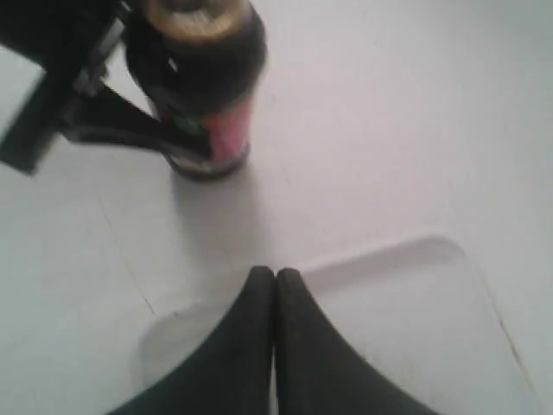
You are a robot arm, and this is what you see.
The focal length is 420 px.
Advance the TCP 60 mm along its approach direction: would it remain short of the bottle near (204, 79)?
Yes
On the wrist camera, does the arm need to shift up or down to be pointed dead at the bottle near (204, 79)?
I'd say up.
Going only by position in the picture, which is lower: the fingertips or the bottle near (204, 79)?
In the picture, the fingertips appear lower than the bottle near (204, 79).
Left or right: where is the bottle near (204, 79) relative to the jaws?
My answer: left.
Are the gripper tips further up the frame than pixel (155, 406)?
Yes.
